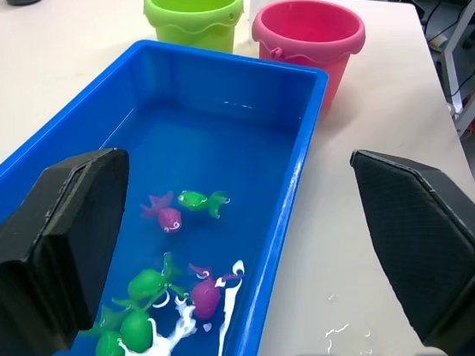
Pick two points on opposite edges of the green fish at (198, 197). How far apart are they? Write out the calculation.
Physical span ≈ 3.3 cm
Opposite edges: (181, 192), (220, 205)
Span in pixels = √((220 - 181)² + (205 - 192)²) = 41 px
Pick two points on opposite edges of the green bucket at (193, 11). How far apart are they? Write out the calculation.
Physical span ≈ 10.4 cm
Opposite edges: (145, 3), (238, 19)
Span in pixels = √((238 - 145)² + (19 - 3)²) = 94 px
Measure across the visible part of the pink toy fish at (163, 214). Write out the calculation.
Physical span ≈ 2.8 cm
Opposite edges: (145, 218), (178, 211)
Span in pixels = √((178 - 145)² + (218 - 211)²) = 34 px
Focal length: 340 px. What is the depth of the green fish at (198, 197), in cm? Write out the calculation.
Depth = focal length × physical span / span in pixels = 340 × 3.3 / 41 = 27.4 cm
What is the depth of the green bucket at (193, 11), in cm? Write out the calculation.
Depth = focal length × physical span / span in pixels = 340 × 10.4 / 94 = 37.6 cm
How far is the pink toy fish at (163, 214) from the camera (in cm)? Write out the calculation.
Depth = focal length × physical span / span in pixels = 340 × 2.8 / 34 = 28.0 cm
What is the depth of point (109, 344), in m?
0.19
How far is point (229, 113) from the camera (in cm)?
36.0
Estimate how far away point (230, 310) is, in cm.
21.9
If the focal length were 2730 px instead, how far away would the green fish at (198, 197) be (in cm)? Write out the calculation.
Depth = focal length × physical span / span in pixels = 2730 × 3.3 / 41 = 219.7 cm
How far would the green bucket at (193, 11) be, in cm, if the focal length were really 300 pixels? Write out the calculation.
Depth = focal length × physical span / span in pixels = 300 × 10.4 / 94 = 33.2 cm
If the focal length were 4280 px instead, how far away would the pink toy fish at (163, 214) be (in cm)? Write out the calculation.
Depth = focal length × physical span / span in pixels = 4280 × 2.8 / 34 = 352.5 cm
